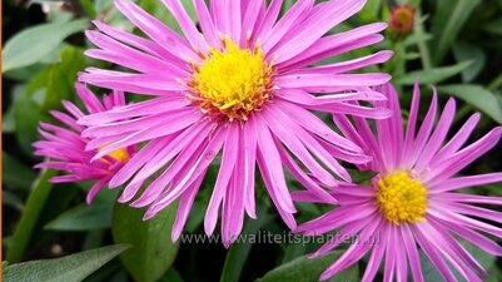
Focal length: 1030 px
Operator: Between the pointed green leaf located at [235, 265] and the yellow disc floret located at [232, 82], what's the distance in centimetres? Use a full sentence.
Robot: As the crow flies, the pointed green leaf located at [235, 265] to the yellow disc floret located at [232, 82] is 3.3 cm.
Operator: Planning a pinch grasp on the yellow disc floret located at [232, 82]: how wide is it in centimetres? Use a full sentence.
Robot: A gripper closing on the yellow disc floret located at [232, 82] needs an opening of about 1.3 cm.
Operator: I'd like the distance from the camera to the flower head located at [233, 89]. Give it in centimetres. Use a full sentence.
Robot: The camera sees the flower head located at [233, 89] at a depth of 16.8 cm.
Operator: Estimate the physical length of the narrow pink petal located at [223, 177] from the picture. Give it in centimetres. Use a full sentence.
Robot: The maximum extent of the narrow pink petal located at [223, 177] is roughly 1.8 cm.
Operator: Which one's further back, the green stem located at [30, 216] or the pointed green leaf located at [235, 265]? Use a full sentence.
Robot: In terms of distance to the camera, between the green stem located at [30, 216] and the pointed green leaf located at [235, 265] the larger belongs to the green stem.
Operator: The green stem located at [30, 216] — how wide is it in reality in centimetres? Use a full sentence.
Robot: The green stem located at [30, 216] is approximately 0.3 cm in width.
